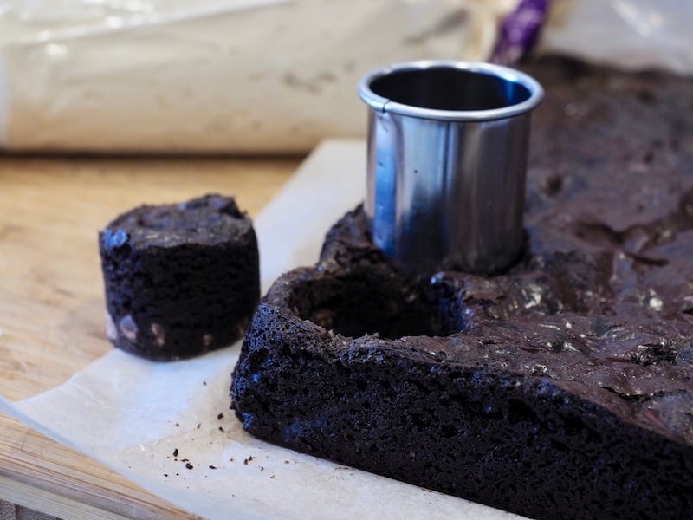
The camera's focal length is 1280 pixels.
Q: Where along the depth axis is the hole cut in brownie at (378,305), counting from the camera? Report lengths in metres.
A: 0.391m, roughly.
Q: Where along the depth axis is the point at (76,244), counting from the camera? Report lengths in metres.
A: 0.480m, roughly.
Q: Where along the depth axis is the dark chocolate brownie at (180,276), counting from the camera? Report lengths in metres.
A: 0.386m, roughly.
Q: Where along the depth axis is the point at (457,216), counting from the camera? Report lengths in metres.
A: 0.385m, roughly.
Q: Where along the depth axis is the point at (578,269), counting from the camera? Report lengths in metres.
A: 0.391m, roughly.
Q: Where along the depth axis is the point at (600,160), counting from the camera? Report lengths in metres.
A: 0.475m, roughly.
